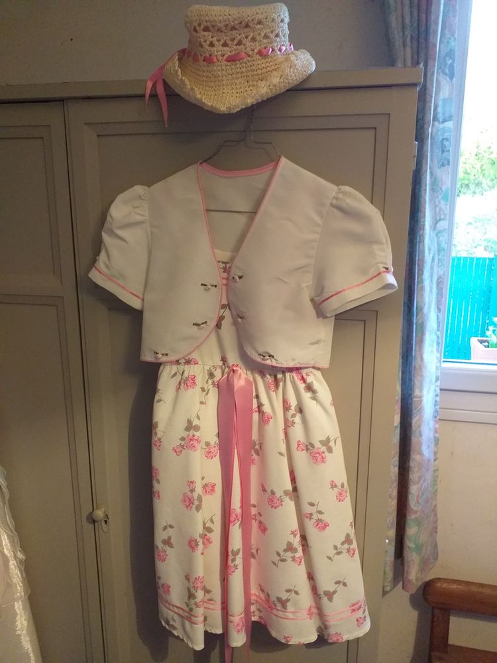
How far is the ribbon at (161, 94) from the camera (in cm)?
94.0
